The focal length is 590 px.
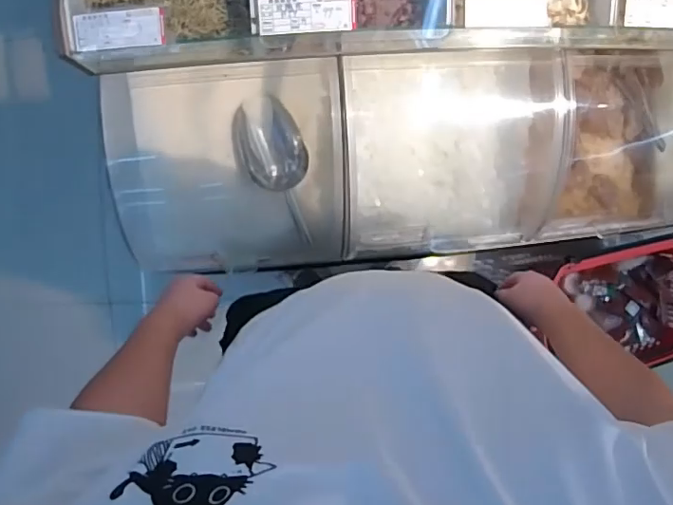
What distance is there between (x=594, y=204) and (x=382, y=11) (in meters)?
0.58

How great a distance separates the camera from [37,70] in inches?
60.27

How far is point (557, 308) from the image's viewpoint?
66.0 cm

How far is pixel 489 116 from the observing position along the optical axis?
0.82 meters

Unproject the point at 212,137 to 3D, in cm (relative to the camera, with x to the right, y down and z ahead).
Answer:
(-18.8, -17.2, 85.8)

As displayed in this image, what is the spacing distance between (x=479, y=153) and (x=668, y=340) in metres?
0.96

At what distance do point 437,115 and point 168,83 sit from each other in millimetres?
397

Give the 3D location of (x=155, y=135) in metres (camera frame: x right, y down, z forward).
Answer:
(-0.276, -0.173, 0.846)

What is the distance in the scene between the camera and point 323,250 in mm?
895

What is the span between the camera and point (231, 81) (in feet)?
2.70

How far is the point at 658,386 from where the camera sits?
0.45 metres

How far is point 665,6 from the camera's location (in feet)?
1.81

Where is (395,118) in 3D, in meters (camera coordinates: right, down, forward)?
(0.086, -0.192, 0.825)

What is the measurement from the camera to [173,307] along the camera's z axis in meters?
0.66

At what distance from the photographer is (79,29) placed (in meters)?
0.51
